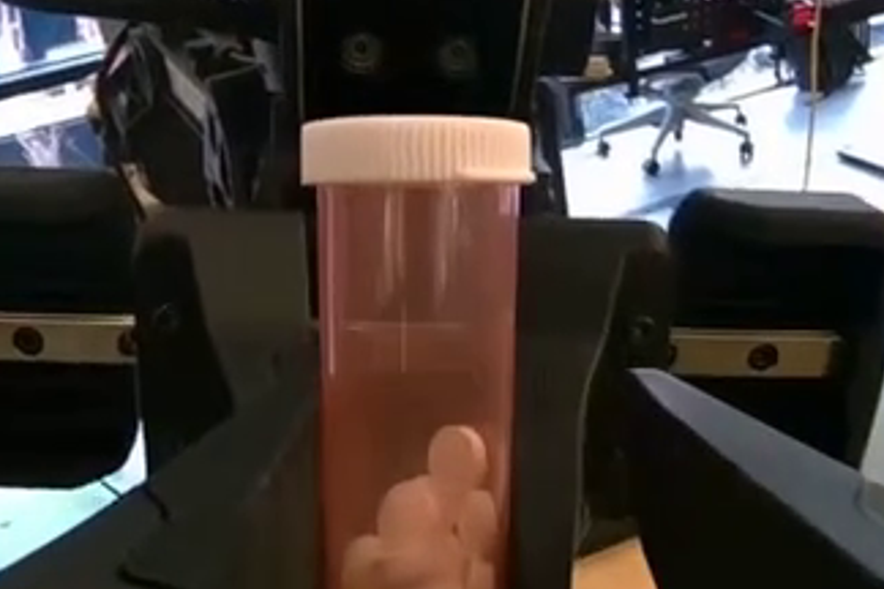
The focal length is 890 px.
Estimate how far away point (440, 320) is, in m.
0.099
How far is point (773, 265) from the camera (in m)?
0.183
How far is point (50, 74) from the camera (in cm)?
318.8
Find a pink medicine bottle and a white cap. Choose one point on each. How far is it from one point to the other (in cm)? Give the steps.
Pink medicine bottle: pixel (418, 175), depth ≈ 9.4 cm
White cap: pixel (358, 148), depth ≈ 9.5 cm
Offset in the image plane ≈ 0.7 cm
Depth offset = 9.5 - 9.4 = 0.1 cm
Distance = √(offset in the image plane² + depth offset²) = √(0.7² + 0.1²) = 0.7 cm
